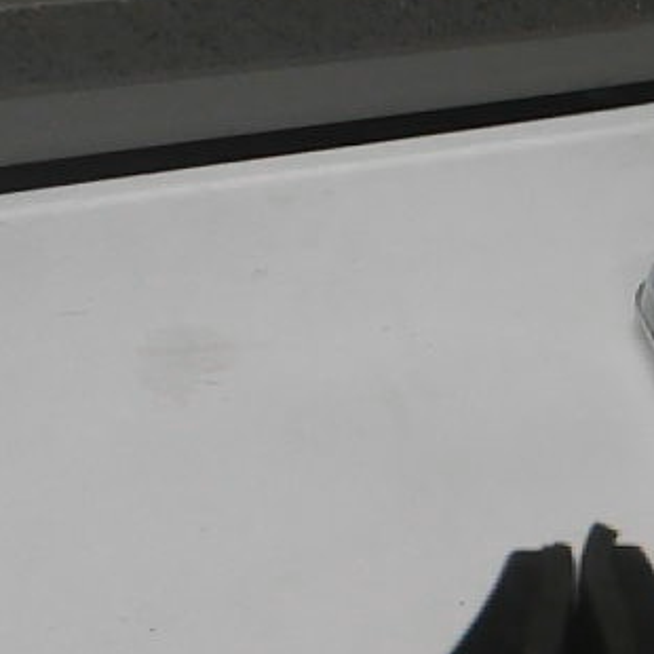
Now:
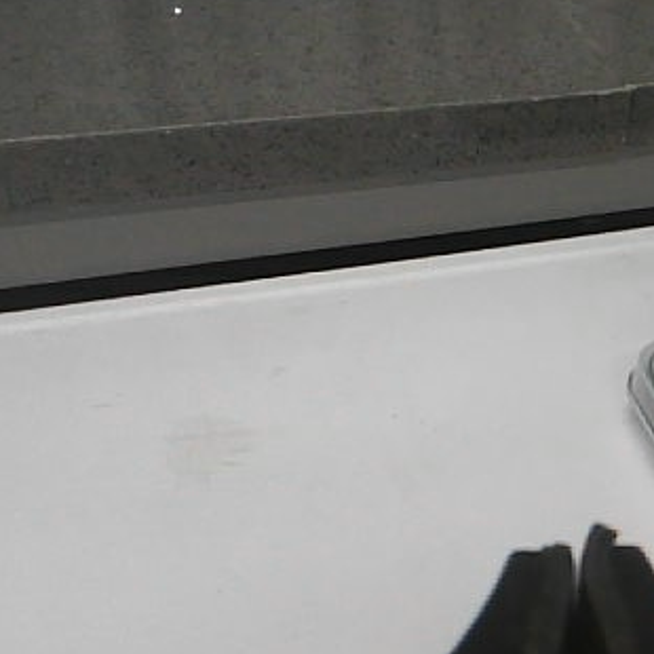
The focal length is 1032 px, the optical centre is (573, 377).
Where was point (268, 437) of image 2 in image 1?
[250, 351]
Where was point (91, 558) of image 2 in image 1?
[64, 489]
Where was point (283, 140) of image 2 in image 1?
[254, 9]
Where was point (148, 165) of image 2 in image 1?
[103, 39]
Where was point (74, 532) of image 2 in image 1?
[45, 460]
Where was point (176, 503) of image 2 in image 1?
[152, 427]
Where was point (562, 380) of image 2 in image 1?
[565, 287]
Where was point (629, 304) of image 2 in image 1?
[639, 196]
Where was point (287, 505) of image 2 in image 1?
[272, 430]
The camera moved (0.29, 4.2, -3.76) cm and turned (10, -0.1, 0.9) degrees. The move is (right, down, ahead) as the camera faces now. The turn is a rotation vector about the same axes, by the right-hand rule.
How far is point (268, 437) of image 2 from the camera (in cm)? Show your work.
Match in image 1: (250, 351)
Lens distortion: small
Without the rotation = (250, 351) rotated by (-10, 0.1, -0.9) degrees = (249, 537)
Disparity in y = 537 - 437 = 100 px
Pixels from centre = 537 - 377 = 160 px
Depth = (focal length · move down - pixels from centre · move ahead) / disparity = (1032 · 4.2 - 160 · (-3.76)) / 100 = (4334.4 - (-601.6)) / 100 = 4936 / 100 = 49.4 cm
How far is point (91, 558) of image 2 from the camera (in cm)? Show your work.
Match in image 1: (64, 489)
Lens distortion: small
Without the rotation = (64, 489) rotated by (-10, 0.1, -0.9) degrees = (51, 685)
Disparity in y = 685 - 558 = 127 px
Pixels from centre = 685 - 377 = 308 px
Depth = (focal length · move down - pixels from centre · move ahead) / disparity = (1032 · 4.2 - 308 · (-3.76)) / 127 = (4334.4 - (-1158.08)) / 127 = 5492.48 / 127 = 43.2 cm
